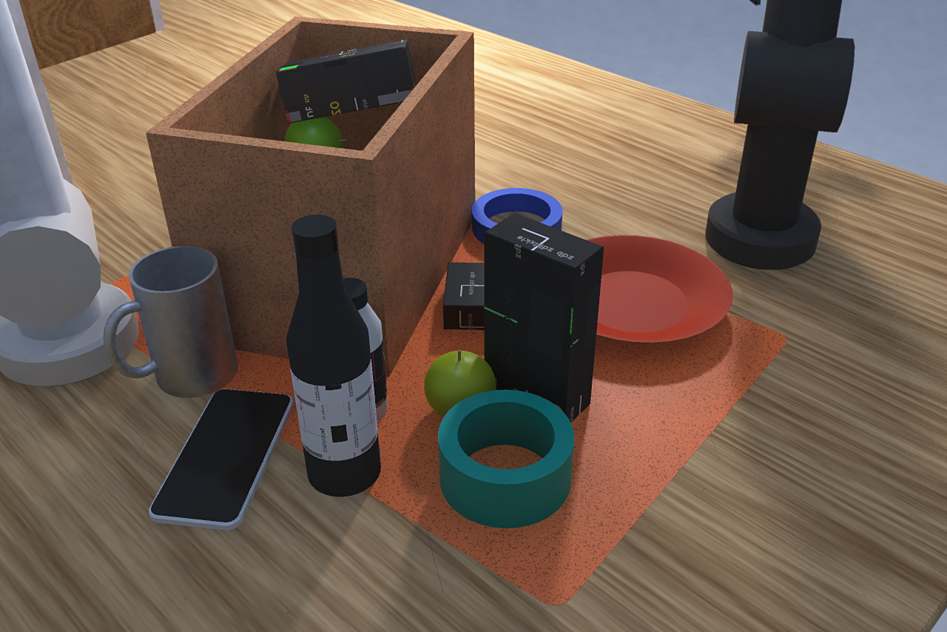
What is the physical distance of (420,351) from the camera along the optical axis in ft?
2.935

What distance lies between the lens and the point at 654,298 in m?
0.955

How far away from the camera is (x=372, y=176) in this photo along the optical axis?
74.4 cm

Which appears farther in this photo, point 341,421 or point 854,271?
point 854,271

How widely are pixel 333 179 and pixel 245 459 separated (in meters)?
0.239

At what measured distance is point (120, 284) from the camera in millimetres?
990

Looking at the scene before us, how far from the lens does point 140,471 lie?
770 mm

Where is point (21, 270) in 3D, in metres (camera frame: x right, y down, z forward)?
(-0.380, -0.038, 0.791)

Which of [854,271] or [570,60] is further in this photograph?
[570,60]

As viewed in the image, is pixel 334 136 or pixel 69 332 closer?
pixel 69 332

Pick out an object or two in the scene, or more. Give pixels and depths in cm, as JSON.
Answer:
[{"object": "mug", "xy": [178, 323], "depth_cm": 79.4}]

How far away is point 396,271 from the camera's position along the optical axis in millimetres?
836

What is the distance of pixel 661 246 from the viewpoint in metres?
1.005

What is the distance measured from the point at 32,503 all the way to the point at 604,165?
77.1 cm

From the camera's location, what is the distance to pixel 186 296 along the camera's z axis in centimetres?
78.3

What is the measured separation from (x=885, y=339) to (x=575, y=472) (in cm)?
35.9

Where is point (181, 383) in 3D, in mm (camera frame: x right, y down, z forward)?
(-259, 60, 833)

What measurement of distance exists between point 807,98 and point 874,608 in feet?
1.577
